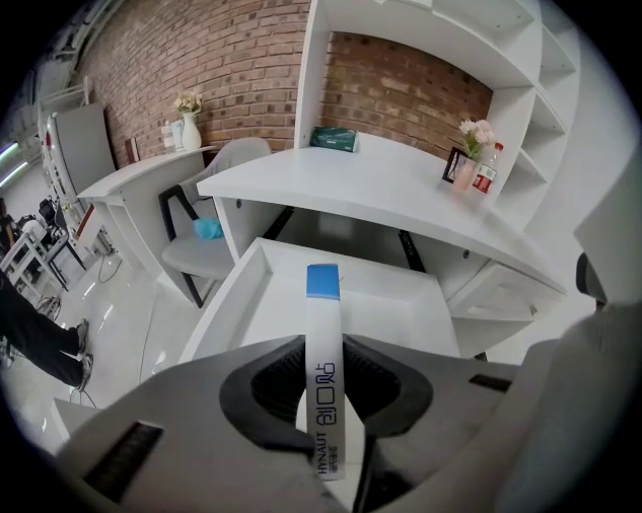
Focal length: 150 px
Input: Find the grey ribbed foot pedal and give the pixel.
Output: Not found
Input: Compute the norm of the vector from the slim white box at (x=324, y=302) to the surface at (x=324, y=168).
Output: 21 centimeters
